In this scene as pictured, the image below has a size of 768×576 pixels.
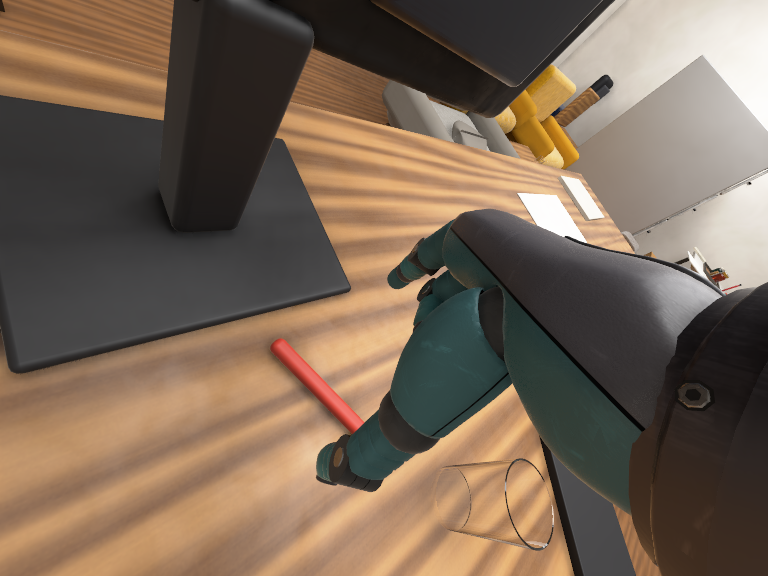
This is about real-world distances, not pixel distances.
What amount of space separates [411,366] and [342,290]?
11.43 inches

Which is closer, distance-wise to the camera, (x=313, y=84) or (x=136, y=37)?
(x=136, y=37)

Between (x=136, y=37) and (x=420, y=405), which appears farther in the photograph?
(x=136, y=37)

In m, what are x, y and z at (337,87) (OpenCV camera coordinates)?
(-0.309, -1.332, 2.057)

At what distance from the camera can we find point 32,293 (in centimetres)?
21.5

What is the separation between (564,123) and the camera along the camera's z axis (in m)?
3.769

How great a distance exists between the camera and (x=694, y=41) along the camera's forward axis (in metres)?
3.312

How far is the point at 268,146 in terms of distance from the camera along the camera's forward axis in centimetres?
23.8

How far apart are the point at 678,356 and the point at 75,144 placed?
1.350ft

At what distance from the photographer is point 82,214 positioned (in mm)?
252

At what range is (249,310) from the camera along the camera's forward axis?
297mm

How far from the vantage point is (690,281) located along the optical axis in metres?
0.057

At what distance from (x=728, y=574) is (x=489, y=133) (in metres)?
2.164

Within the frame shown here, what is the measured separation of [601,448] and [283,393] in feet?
0.934

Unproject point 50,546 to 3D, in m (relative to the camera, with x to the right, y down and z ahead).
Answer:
(-0.195, 0.151, 0.181)

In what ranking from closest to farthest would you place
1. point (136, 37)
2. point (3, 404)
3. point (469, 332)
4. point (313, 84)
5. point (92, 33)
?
point (469, 332) → point (3, 404) → point (92, 33) → point (136, 37) → point (313, 84)

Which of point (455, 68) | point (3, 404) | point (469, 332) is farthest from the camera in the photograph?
point (455, 68)

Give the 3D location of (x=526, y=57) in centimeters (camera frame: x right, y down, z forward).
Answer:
(12.2, -19.8, 26.6)

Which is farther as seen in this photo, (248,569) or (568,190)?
(568,190)

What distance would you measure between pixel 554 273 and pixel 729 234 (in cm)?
504.2

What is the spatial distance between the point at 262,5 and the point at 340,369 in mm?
295

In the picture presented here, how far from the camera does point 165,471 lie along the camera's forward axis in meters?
0.223

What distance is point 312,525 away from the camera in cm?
26.0
